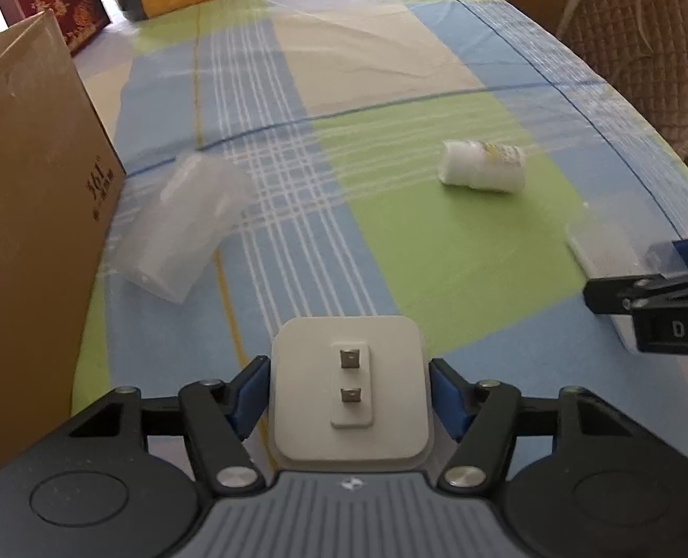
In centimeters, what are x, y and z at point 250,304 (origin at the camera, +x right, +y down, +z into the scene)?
(-4.4, 1.2, 18.3)

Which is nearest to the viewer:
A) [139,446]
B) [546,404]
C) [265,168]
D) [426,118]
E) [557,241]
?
[139,446]

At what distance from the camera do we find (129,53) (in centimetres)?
30.4

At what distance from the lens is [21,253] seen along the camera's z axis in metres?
0.12

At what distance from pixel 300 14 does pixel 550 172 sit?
0.936 ft

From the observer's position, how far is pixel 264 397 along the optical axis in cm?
13.3

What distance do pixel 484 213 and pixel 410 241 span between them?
0.05 metres

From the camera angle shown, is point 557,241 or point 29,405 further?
point 557,241

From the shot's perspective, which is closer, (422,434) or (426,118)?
(422,434)

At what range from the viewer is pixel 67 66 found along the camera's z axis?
0.14 m

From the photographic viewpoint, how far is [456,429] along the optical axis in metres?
0.11

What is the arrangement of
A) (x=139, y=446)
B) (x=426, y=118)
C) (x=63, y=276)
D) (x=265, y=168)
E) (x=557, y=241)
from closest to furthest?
1. (x=139, y=446)
2. (x=63, y=276)
3. (x=557, y=241)
4. (x=265, y=168)
5. (x=426, y=118)

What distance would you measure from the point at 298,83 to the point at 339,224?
0.14m

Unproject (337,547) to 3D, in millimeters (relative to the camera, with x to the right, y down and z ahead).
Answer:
(-1, 37, 44)

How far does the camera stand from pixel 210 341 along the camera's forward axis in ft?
0.57

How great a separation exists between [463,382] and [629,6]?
858mm

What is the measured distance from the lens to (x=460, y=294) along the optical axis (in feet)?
0.61

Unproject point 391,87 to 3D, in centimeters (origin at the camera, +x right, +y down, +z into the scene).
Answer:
(3.5, -14.2, 26.5)

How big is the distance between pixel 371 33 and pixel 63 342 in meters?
0.34

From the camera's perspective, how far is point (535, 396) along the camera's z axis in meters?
0.16

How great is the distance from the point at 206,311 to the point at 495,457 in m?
0.15

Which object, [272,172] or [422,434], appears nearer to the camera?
[422,434]

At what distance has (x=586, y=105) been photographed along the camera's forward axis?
0.27 meters
